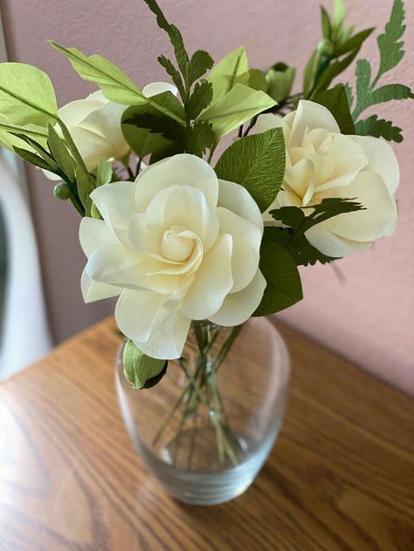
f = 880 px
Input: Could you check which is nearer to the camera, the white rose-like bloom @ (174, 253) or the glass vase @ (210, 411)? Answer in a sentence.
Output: That's the white rose-like bloom.
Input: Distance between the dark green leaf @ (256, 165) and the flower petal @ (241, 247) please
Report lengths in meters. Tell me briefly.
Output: About 0.051 meters apart.
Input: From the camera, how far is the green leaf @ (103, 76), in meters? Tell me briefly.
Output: Somewhere near 0.507 meters.
